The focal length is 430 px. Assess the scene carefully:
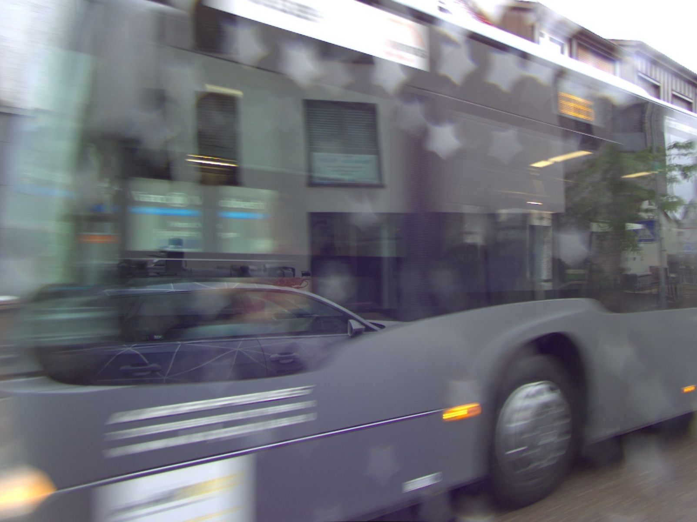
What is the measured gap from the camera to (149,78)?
4.72ft

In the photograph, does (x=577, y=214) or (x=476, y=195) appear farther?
(x=577, y=214)

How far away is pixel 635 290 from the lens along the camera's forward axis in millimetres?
3637

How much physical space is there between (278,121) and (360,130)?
1.55 ft

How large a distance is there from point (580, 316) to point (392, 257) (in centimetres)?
150

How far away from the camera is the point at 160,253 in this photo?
163cm

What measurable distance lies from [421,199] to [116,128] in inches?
53.5

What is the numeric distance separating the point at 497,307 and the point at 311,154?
1.35 metres

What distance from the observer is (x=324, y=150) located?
208 centimetres

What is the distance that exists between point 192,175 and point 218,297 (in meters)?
0.87

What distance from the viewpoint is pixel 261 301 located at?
2210 millimetres

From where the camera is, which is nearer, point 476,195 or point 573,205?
point 476,195

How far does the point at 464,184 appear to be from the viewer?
5059 mm

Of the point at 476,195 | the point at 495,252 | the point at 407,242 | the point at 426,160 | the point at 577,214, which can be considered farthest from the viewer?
the point at 577,214

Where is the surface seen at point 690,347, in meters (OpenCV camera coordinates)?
(2.87, 0.70, 3.40)

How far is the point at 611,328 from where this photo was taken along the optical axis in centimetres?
297

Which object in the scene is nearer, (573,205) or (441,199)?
(441,199)

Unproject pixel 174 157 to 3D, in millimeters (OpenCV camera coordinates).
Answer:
(-636, -366, 1626)

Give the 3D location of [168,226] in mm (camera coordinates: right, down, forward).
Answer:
(-657, -122, 1628)

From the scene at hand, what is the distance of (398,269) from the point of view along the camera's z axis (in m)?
2.20

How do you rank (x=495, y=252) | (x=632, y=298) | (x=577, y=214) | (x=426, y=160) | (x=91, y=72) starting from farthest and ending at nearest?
1. (x=577, y=214)
2. (x=632, y=298)
3. (x=495, y=252)
4. (x=426, y=160)
5. (x=91, y=72)

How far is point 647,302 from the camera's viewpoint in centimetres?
336

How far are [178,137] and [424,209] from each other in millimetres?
1161
